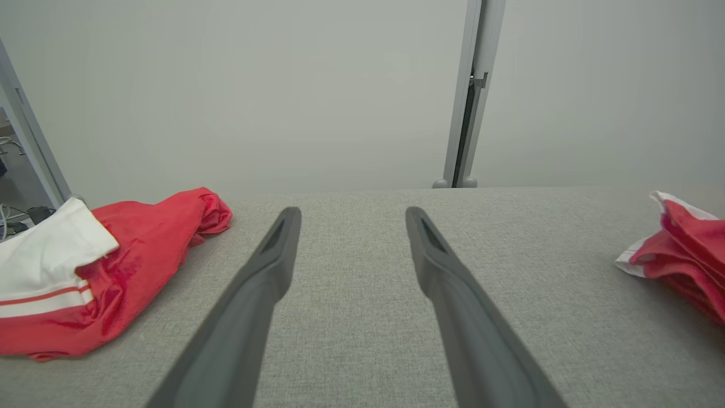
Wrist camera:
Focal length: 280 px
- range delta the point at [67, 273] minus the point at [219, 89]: -16 inches.
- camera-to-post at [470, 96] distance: 26 inches.
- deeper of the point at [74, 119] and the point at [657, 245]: The point at [74, 119].
